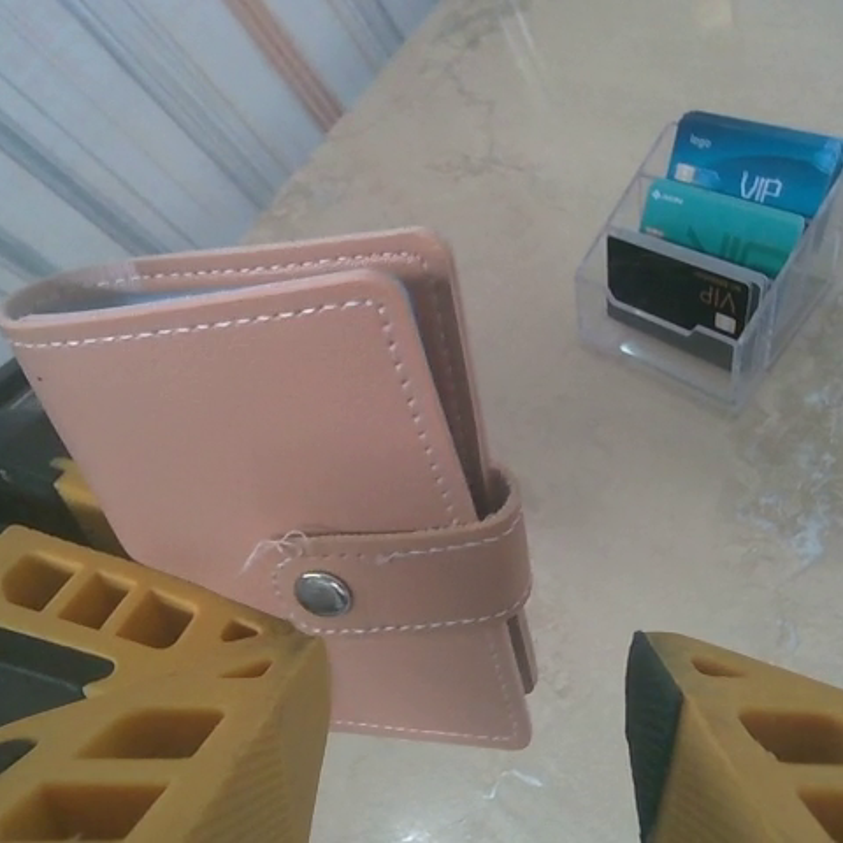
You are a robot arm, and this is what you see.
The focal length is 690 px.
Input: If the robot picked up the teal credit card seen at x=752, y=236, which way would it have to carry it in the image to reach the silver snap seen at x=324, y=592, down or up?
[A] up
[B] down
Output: [B]
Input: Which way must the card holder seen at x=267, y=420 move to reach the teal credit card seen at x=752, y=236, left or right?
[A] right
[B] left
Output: [A]
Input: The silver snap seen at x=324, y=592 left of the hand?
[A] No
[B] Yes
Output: [B]
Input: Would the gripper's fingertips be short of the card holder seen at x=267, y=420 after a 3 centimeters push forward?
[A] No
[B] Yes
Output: [A]
